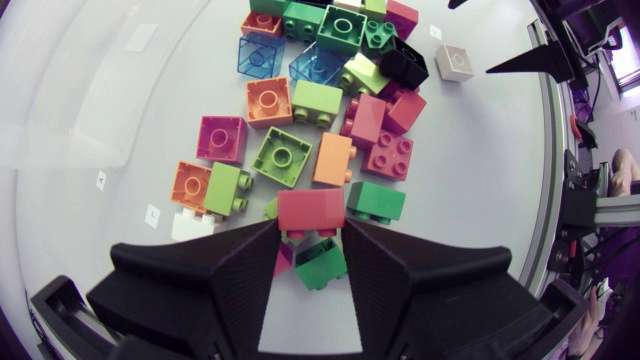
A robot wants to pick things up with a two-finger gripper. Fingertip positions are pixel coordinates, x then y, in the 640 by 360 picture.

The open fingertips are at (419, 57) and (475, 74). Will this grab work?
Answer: Yes

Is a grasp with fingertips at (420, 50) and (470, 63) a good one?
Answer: Yes

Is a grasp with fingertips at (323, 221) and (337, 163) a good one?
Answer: No

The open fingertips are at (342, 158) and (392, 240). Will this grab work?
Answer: No

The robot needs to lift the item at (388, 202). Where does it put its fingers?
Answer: [[361, 231], [377, 173]]

